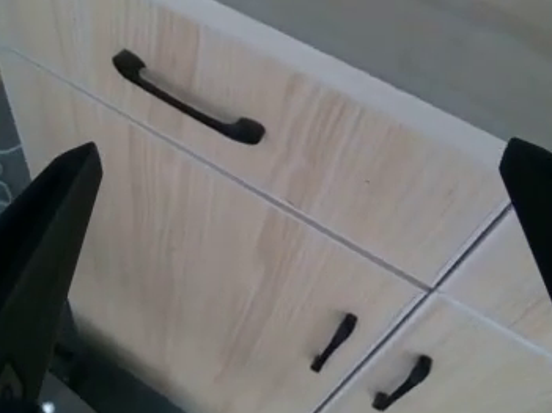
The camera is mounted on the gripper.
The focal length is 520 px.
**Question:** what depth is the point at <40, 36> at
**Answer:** 0.424 meters

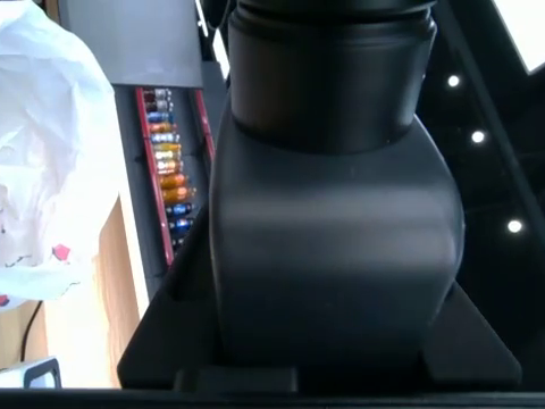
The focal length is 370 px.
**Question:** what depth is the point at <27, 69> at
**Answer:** 0.397 meters

